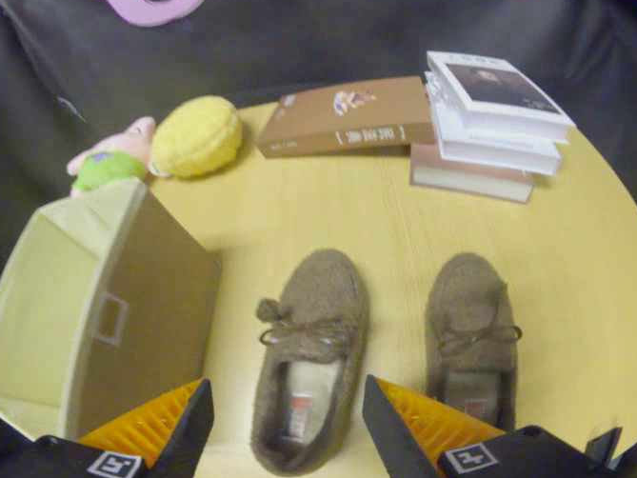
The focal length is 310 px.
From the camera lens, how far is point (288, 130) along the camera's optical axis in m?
0.47

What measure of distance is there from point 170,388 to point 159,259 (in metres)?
0.14

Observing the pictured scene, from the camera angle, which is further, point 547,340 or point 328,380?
point 547,340

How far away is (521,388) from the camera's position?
215 mm

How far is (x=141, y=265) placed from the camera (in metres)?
0.24

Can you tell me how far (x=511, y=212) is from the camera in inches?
13.40

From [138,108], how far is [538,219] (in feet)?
3.29

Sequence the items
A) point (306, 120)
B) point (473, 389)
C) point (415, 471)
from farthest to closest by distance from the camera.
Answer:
point (306, 120)
point (473, 389)
point (415, 471)

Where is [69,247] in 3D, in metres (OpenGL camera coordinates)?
(-0.341, -0.004, -0.331)

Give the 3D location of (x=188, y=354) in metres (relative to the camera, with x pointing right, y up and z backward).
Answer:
(-0.135, -0.137, -0.284)

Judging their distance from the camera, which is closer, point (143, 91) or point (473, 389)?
point (473, 389)

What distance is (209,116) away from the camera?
0.46 metres

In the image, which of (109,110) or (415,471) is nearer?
(415,471)

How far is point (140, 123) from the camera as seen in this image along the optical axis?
1.974 feet

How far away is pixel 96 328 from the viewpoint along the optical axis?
6.75 inches

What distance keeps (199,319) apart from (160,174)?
347 millimetres

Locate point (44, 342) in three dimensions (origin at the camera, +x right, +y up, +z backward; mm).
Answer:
(-351, -144, -264)

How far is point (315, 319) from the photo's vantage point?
229 mm

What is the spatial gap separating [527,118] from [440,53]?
281mm

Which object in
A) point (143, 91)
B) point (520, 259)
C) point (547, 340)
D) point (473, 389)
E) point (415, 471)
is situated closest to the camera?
point (415, 471)

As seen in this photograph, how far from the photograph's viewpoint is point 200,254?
1.132ft

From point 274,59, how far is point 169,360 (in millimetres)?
781

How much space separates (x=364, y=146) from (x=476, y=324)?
1.063ft
